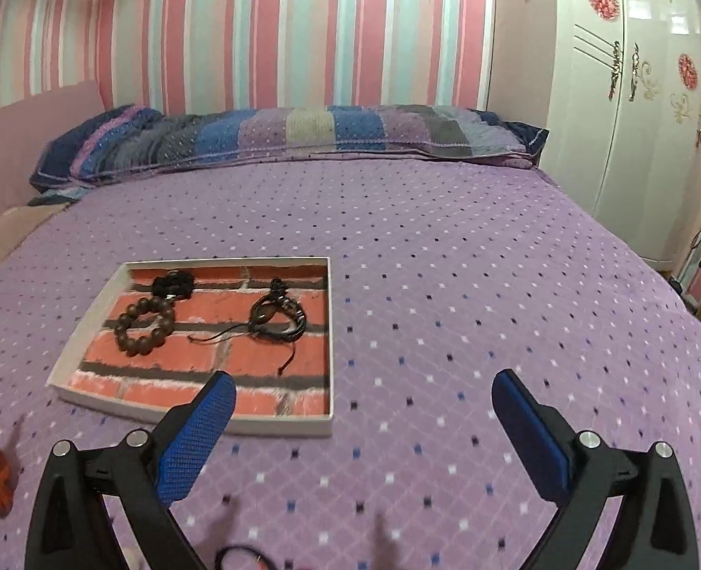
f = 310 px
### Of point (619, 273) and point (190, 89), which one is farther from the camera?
point (190, 89)

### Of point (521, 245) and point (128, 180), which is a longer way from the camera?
point (128, 180)

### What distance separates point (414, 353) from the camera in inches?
12.9

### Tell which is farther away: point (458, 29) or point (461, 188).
point (458, 29)

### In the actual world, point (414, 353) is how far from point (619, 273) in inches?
19.6

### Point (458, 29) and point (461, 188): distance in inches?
45.9

